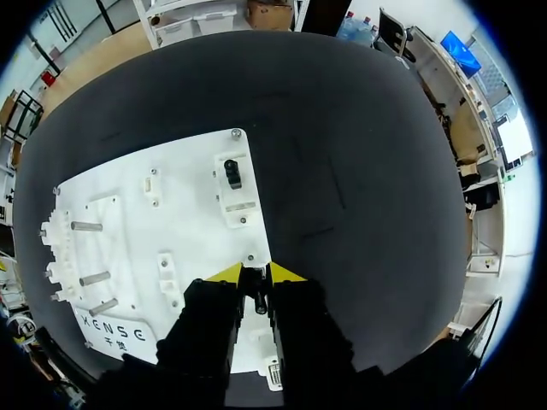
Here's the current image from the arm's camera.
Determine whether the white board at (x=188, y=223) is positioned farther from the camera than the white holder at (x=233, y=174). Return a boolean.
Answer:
true
